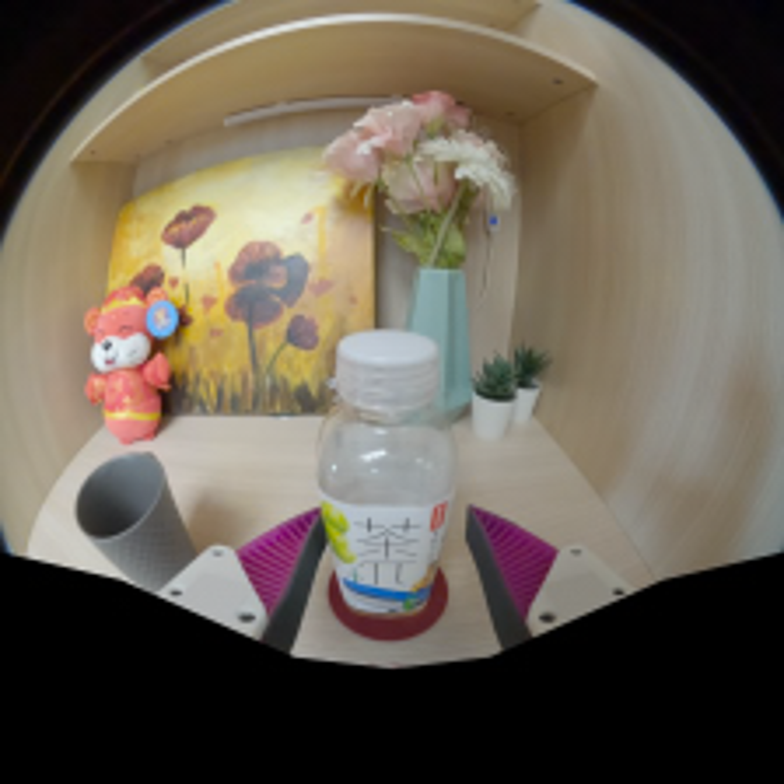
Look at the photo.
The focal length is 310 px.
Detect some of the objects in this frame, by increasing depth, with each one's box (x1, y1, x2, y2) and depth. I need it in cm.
1. clear plastic bottle: [318, 329, 455, 620]; 10.6 cm
2. dark red coaster: [329, 570, 448, 640]; 16.1 cm
3. pink flower bouquet: [322, 91, 514, 270]; 24.6 cm
4. teal vase: [406, 270, 472, 420]; 33.0 cm
5. yellow flower painting: [108, 147, 374, 416]; 35.9 cm
6. small potted succulent: [472, 354, 514, 441]; 37.2 cm
7. small potted succulent: [514, 346, 553, 424]; 38.4 cm

